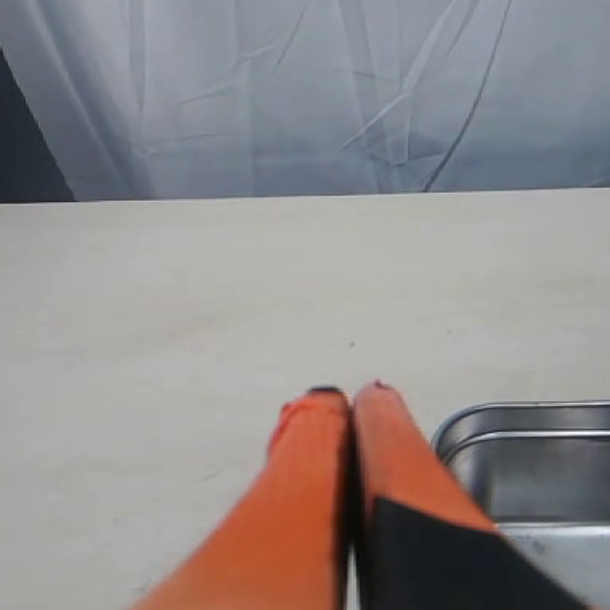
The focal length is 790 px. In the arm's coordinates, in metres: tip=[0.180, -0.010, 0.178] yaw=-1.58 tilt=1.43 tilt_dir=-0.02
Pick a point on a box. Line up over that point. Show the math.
Box: at (601, 483)
Where the gripper would land: below the image
Error right in the image ≈ 0.125 m
Error up in the image ≈ 0.170 m
Image right, in the arm's axes = (cos(yaw), sin(yaw)) = (cos(-1.58), sin(-1.58)) = (-0.009, -1.000)
Image up, in the arm's axes = (-sin(yaw), cos(yaw)) = (1.000, -0.009)
Move = error right × image right + error up × image up = 0.125 × (-0.009, -1.000) + 0.170 × (1.000, -0.009) = (0.169, -0.127) m
Goal = tip + move = (0.180, -0.010) + (0.169, -0.127) = (0.349, -0.137) m
Length of the move = √(0.169² + (-0.127)²) = 0.211 m
Lined up before the move (within 0.02 m)? 0.211 ≥ 0.02, so no
